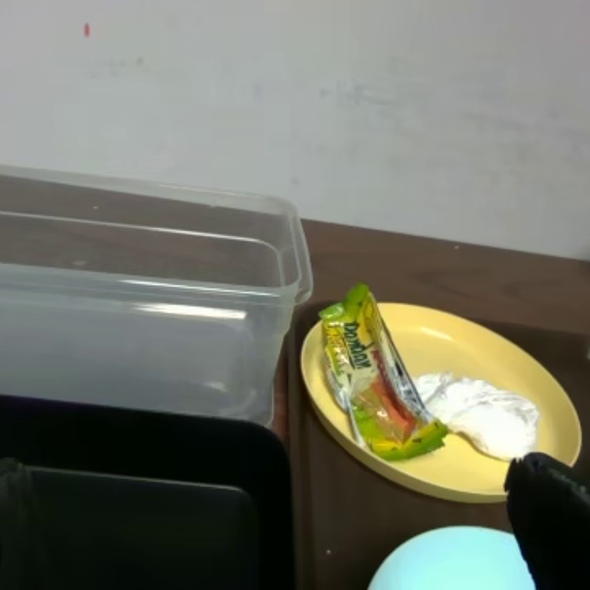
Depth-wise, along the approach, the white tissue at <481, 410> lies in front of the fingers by 8 in.
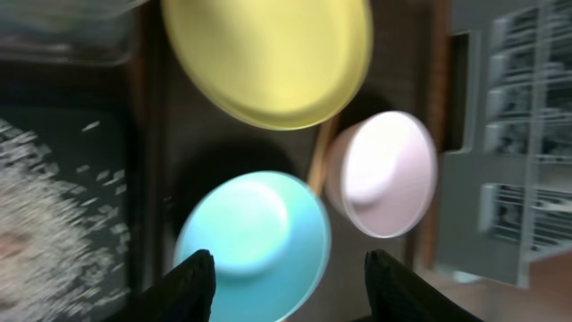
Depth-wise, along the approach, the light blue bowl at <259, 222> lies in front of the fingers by 5 in.
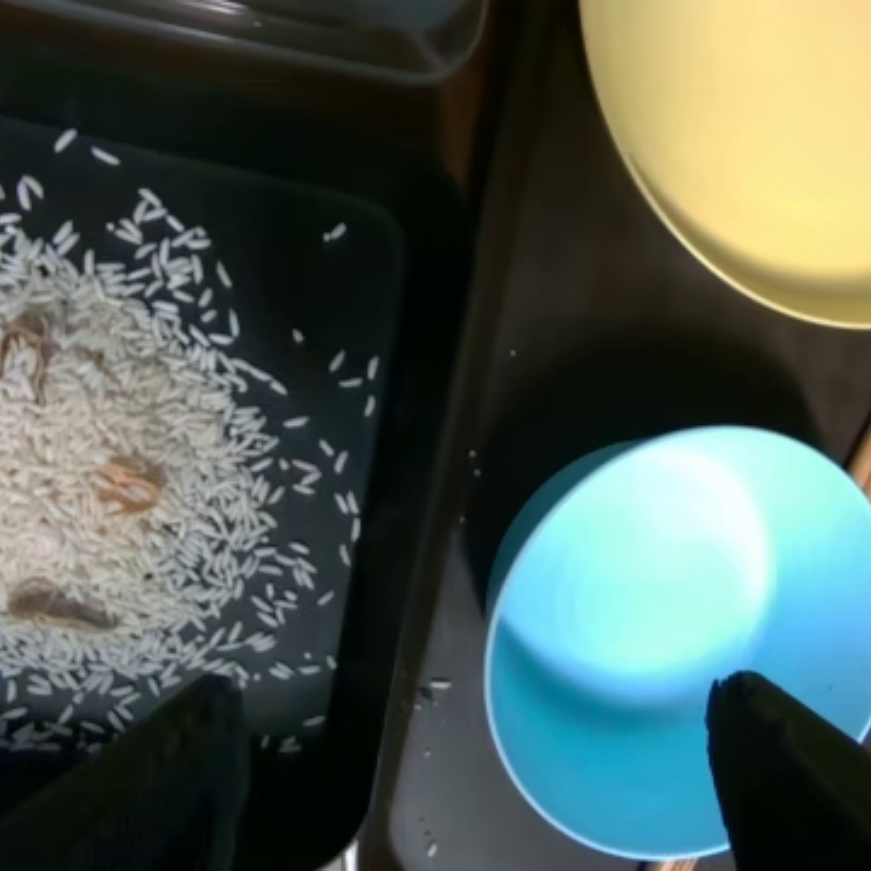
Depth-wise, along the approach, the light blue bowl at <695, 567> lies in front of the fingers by 5 in.
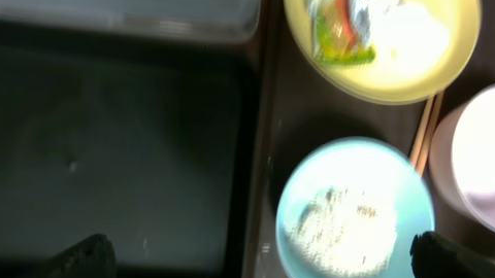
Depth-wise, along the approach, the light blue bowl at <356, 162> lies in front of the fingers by 7 in.
